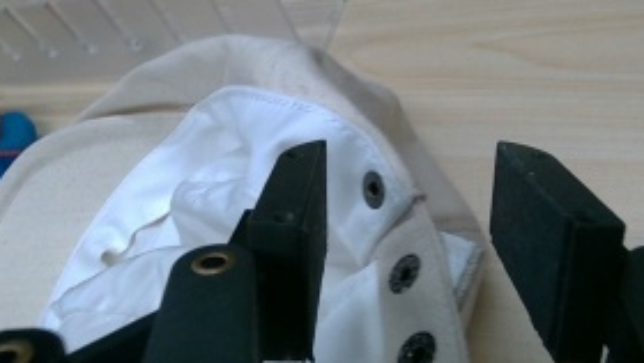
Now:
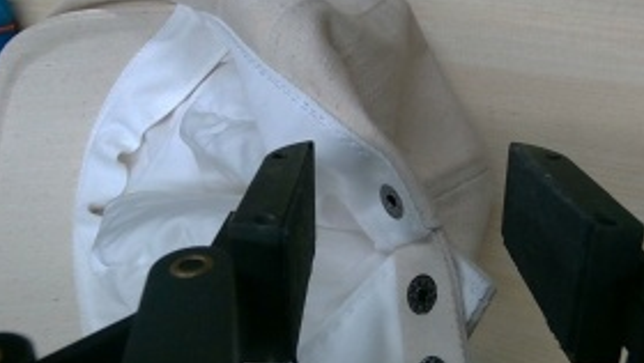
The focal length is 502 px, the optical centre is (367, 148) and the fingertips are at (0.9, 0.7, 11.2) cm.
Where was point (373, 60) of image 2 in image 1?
[363, 97]
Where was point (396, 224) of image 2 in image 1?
[377, 213]
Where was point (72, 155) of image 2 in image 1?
[55, 261]
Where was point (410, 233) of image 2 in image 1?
[391, 214]
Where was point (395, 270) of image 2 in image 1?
[377, 268]
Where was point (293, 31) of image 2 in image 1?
[287, 56]
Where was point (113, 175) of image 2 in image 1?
[92, 278]
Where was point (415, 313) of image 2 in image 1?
[397, 294]
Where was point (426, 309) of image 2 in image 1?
[409, 285]
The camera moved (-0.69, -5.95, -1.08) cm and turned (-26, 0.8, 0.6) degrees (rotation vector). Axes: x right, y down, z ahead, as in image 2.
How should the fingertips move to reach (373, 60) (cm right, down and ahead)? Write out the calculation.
In image 1: (363, 97)
Lens distortion: small
Without the rotation = (363, 97) rotated by (26, -0.8, -0.6) degrees = (353, -163)
Parallax in y = -163 − 60 = -223 px
Pixels from centre = -163 − 148 = -311 px
Depth = (focal length × move down − pixels from centre × move ahead) / parallax = (502 × (-5.95) − (-311) × (-1.08)) / (-223) = (-2986.9 − 335.88) / (-223) = -3322.78 / (-223) = 14.9 cm
Right of the camera = (x − centre x) × depth / focal length = (373 − 367) × 14.9 / 502 = 0.2 cm
Down from the camera = (y − centre y) × depth / focal length = (60 − 148) × 14.9 / 502 = -2.6 cm
From the fingertips = (right, down, depth) − fingertips = (0.2, -2.6, 14.9) − (0.9, 0.7, 11.2) = (-0.7, -3.3, 3.7) cm
Between the fingers? no
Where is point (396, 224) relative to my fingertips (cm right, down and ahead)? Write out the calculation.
In image 1: (377, 213)
Lens distortion: small
Without the rotation = (377, 213) rotated by (26, -0.8, -0.6) degrees = (370, -21)
Parallax in y = -21 − 224 = -245 px
Pixels from centre = -21 − 148 = -169 px
Depth = (focal length × move down − pixels from centre × move ahead) / parallax = (502 × (-5.95) − (-169) × (-1.08)) / (-245) = (-2986.9 − 182.52) / (-245) = -3169.42 / (-245) = 12.9 cm
Right of the camera = (x − centre x) × depth / focal length = (396 − 367) × 12.9 / 502 = 0.7 cm
Down from the camera = (y − centre y) × depth / focal length = (224 − 148) × 12.9 / 502 = 2.0 cm
From the fingertips = (right, down, depth) − fingertips = (0.7, 2.0, 12.9) − (0.9, 0.7, 11.2) = (-0.2, 1.3, 1.7) cm
Between the fingers? maybe
